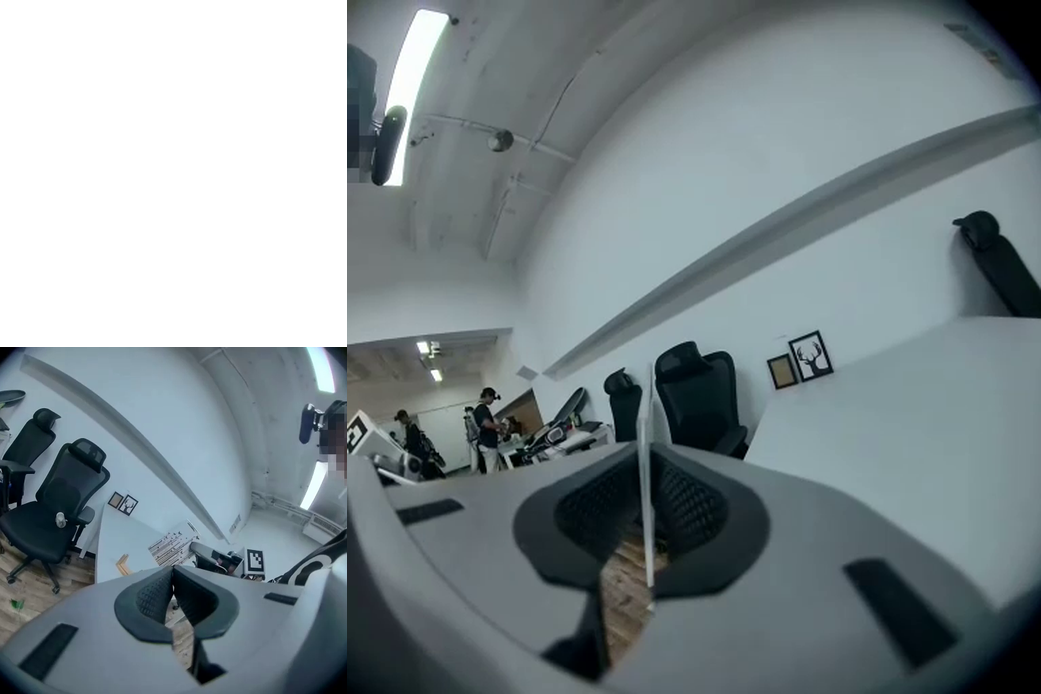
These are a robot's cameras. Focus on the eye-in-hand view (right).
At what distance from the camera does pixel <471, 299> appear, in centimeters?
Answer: approx. 142.8 centimeters
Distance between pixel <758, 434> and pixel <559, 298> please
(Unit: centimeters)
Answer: approx. 183.0 centimeters
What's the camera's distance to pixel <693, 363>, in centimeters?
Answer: approx. 101.4 centimeters
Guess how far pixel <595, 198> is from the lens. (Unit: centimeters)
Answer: approx. 122.1 centimeters
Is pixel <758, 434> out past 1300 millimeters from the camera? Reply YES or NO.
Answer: NO
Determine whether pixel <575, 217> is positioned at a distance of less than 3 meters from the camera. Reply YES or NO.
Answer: YES
